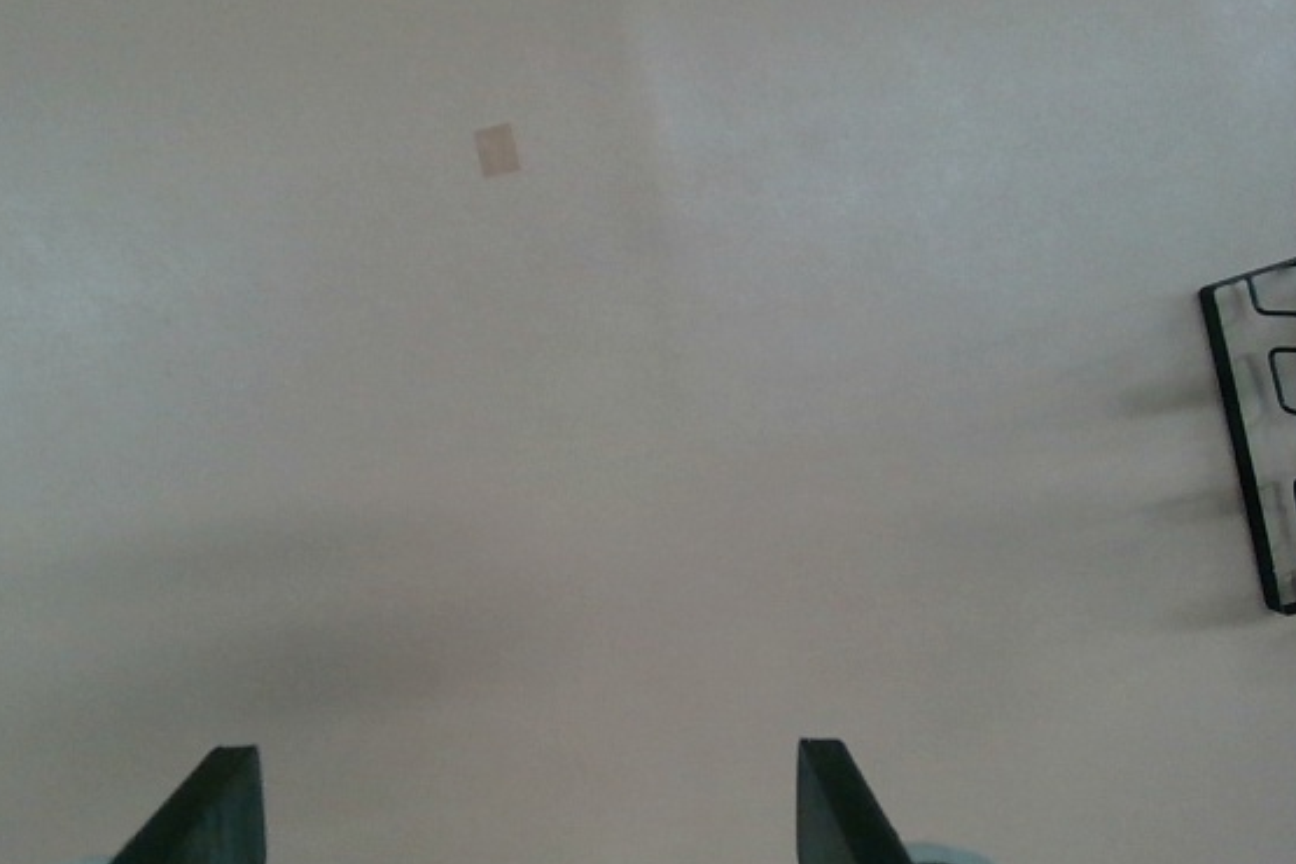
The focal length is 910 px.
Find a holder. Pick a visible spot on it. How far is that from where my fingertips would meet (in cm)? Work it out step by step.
Where the fingertips would meet: at (534, 758), depth ≈ 16.4 cm
Holder: at (1271, 440), depth ≈ 59.0 cm
Forward = object depth − fingertip depth = 59.0 − 16.4 = 42.6 cm
Right of the fingertips ≈ 45.8 cm
Down from the fingertips ≈ -4.7 cm
Distance = √(forward² + right² + down²) = √(42.6² + 45.8² + (-4.7)²) = 62.7 cm
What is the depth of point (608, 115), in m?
0.56
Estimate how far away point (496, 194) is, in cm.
56.7
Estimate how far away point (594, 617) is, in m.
0.59
